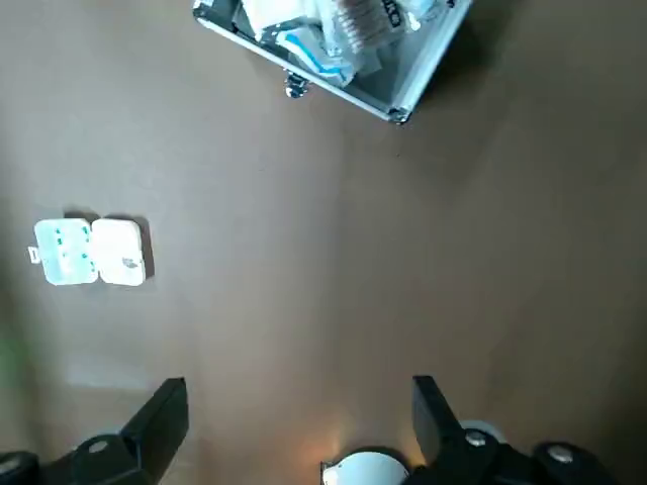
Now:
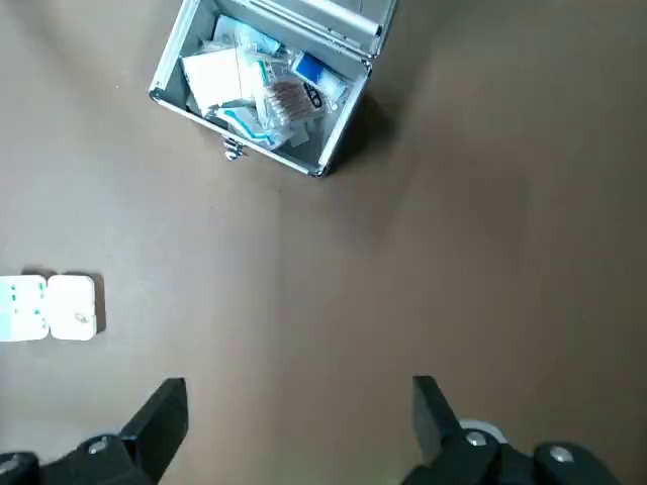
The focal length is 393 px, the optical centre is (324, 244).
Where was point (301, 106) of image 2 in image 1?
[377, 26]
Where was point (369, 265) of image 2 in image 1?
[440, 219]
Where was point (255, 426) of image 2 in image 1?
[307, 372]
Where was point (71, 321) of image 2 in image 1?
[119, 266]
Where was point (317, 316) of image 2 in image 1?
[378, 271]
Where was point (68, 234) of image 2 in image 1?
[107, 175]
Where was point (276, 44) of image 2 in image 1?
out of view
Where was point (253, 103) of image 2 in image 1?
[317, 21]
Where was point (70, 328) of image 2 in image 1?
[119, 273]
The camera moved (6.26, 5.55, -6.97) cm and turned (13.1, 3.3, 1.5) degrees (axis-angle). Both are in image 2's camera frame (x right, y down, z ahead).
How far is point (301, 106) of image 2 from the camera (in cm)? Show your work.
Same point in image 1: (377, 26)
Lens distortion: small
With the camera's turn undone = (377, 26) rotated by (-13.1, -3.3, -1.5) degrees = (346, 132)
Disparity in x = 346 - 301 = 45 px
Pixels from centre = 346 - 324 = 22 px
Depth = (focal length * move right - pixels from centre * move ahead) / disparity = (393 * 6.26 - 22 * (-6.97)) / 45 = (2460.18 - (-153.34)) / 45 = 2613.52 / 45 = 58.1 cm
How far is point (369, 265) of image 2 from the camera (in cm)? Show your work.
Same point in image 1: (440, 219)
Lens distortion: small
With the camera's turn undone = (440, 219) rotated by (-13.1, -3.3, -1.5) degrees = (417, 306)
Disparity in x = 417 - 369 = 48 px
Pixels from centre = 417 - 324 = 93 px
Depth = (focal length * move right - pixels from centre * move ahead) / disparity = (393 * 6.26 - 93 * (-6.97)) / 48 = (2460.18 - (-648.21)) / 48 = 3108.39 / 48 = 64.8 cm
